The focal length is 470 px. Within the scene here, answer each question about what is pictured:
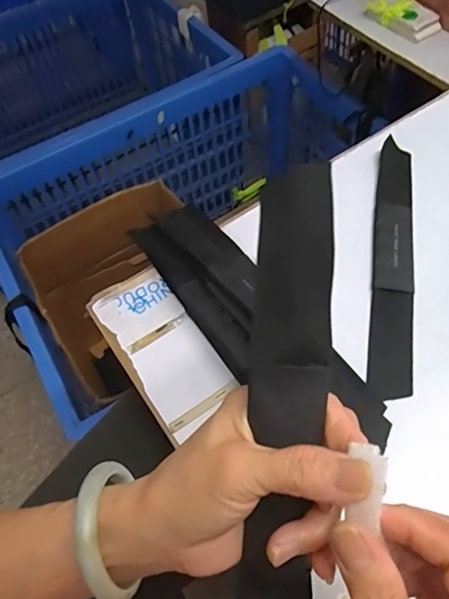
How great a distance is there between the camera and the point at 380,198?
19.65 inches

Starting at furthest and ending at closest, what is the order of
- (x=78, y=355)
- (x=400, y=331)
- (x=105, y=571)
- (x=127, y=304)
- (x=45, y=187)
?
(x=78, y=355) → (x=45, y=187) → (x=127, y=304) → (x=400, y=331) → (x=105, y=571)

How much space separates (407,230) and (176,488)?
1.221 ft

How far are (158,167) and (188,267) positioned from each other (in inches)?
32.94

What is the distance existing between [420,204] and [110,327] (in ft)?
1.13

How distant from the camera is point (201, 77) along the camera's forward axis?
1078mm

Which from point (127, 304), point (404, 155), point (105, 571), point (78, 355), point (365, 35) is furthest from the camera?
point (78, 355)

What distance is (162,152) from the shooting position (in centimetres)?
118.0

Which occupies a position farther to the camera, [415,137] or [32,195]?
[32,195]

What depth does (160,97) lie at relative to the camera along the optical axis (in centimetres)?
107.4

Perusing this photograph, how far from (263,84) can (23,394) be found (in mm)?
1021

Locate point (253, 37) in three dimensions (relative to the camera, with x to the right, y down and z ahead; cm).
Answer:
(8.3, -73.2, 130.3)

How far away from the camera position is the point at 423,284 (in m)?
0.44

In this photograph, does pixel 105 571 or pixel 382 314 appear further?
pixel 382 314

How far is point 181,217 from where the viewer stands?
19.75 inches

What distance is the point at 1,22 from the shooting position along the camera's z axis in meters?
1.33

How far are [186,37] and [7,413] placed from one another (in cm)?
111.3

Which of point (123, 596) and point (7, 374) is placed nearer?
point (123, 596)

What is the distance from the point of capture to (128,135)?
1.07 m

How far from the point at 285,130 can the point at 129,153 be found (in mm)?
436

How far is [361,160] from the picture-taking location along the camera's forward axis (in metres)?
0.53

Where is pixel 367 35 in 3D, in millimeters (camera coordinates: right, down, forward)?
(252, -464, 815)

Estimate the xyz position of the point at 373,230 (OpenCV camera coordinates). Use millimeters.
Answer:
(154, -72, 479)
